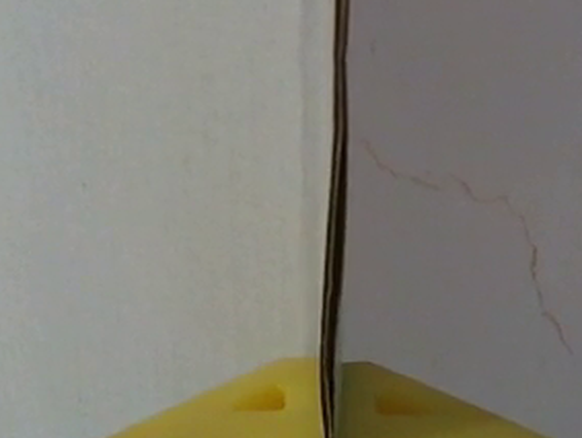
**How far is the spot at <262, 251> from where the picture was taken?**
about 231 millimeters

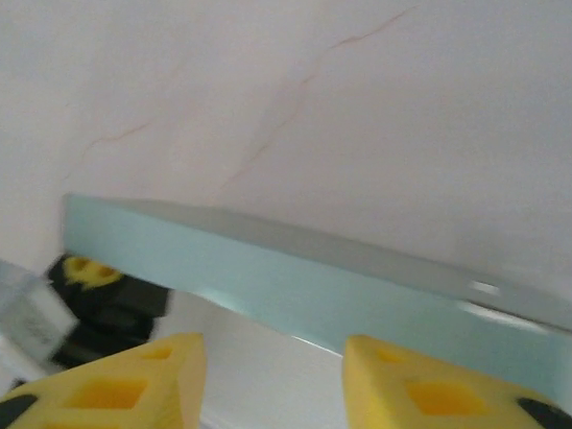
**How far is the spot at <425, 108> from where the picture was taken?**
about 264 millimeters

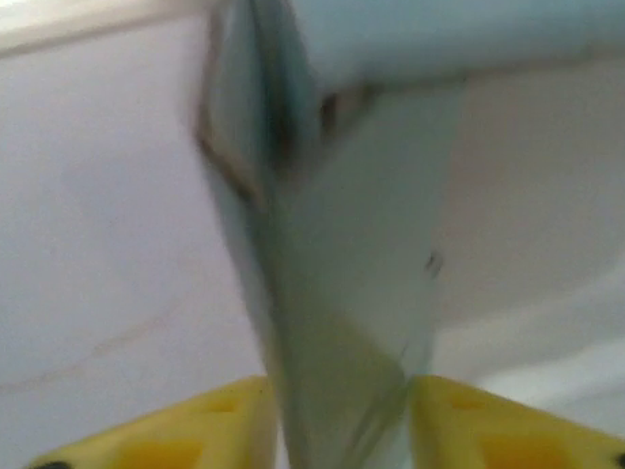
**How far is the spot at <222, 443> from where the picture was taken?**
about 70 millimeters

